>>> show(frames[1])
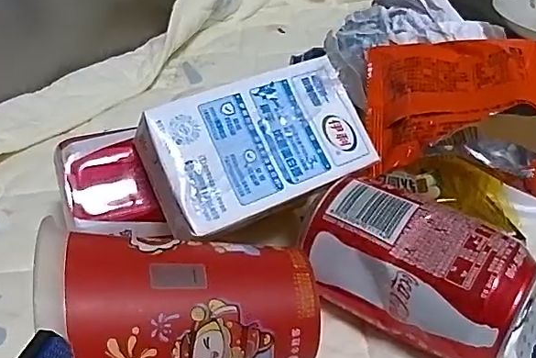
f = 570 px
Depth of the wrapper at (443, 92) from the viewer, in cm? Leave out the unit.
29.2
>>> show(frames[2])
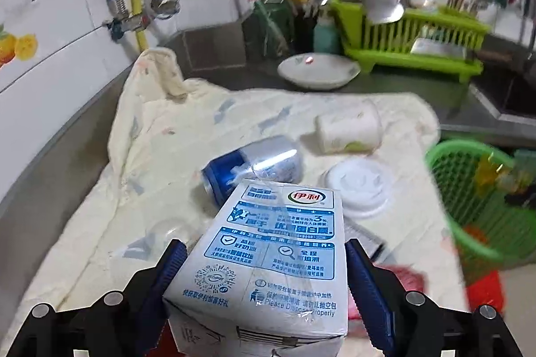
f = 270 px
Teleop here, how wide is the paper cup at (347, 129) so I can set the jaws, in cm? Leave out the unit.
6.0
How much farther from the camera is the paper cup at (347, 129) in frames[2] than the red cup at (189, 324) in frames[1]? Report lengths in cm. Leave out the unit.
13.9
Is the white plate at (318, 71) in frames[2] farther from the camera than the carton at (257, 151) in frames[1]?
Yes.
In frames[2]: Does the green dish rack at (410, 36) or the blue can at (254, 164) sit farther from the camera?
green dish rack
